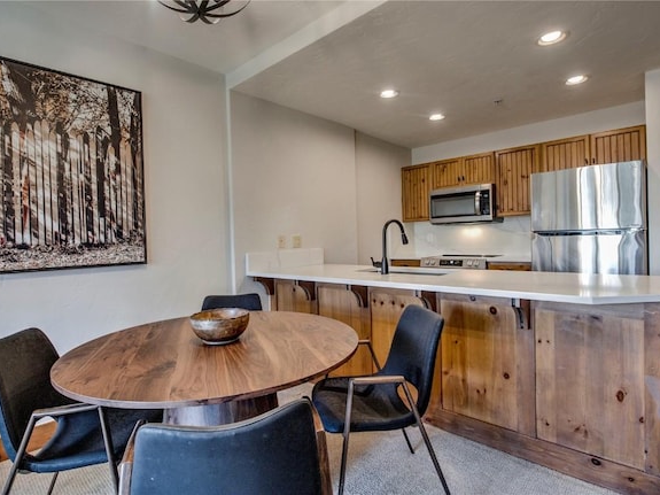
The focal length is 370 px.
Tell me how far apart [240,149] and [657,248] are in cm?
349

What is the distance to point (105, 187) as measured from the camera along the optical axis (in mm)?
2404

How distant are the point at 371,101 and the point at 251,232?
166cm

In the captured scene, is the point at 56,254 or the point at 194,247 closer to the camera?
the point at 56,254

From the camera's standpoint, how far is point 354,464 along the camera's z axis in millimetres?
1929

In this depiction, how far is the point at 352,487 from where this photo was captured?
5.74ft

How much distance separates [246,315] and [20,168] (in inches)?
64.5

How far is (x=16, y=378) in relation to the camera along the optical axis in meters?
1.42

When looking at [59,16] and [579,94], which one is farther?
[579,94]

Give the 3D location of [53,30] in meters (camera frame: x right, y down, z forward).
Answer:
(-1.69, -1.32, 2.23)

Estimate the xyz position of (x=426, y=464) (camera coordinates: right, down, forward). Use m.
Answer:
(0.50, 1.12, 1.90)

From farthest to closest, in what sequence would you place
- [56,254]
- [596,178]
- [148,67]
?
[596,178] > [148,67] > [56,254]

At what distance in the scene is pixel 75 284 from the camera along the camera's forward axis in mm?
2292

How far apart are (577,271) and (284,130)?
3.00 meters

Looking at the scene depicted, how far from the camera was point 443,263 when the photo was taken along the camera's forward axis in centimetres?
452

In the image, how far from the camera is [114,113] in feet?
8.04

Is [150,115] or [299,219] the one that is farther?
[299,219]

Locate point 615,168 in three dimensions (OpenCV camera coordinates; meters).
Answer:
(2.36, -0.66, 3.06)

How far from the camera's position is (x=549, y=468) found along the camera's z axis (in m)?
1.85

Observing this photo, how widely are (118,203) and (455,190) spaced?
370cm

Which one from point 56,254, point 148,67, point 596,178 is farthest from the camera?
point 596,178

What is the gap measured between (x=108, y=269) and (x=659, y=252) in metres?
4.11

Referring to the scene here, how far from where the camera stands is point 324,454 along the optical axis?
1.05 metres
